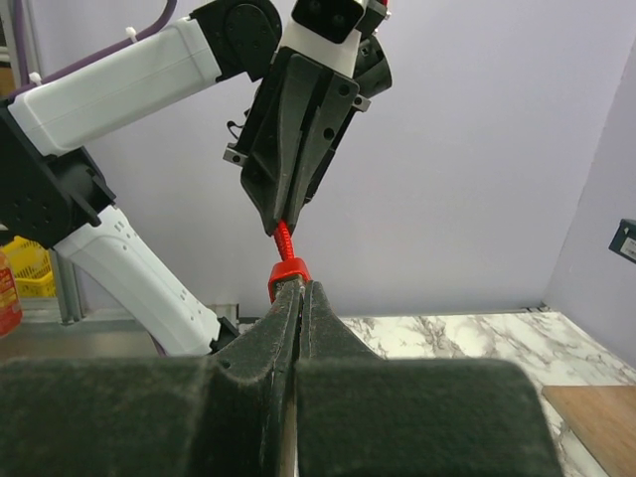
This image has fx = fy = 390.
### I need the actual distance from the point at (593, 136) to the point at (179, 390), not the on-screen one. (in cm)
99.7 cm

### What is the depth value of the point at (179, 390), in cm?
3.3 cm

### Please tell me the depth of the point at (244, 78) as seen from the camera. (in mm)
635 mm

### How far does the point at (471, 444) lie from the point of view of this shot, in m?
0.030 m

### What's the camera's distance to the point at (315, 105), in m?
0.269 m

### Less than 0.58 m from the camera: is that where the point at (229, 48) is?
yep

